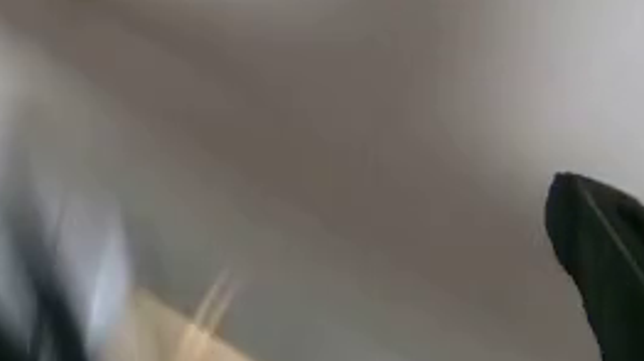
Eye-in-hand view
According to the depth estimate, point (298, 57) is 34.6 cm from the camera.
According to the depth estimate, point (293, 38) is 34.6 cm from the camera.
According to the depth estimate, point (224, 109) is 34.0 cm from the camera.
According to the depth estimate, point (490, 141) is 34.9 cm from the camera.
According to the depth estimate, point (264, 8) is 34.5 cm from the camera.
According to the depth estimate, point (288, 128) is 34.4 cm from the camera.
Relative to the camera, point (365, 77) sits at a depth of 34.7 cm.
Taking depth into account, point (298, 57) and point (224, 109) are 3.8 cm apart.
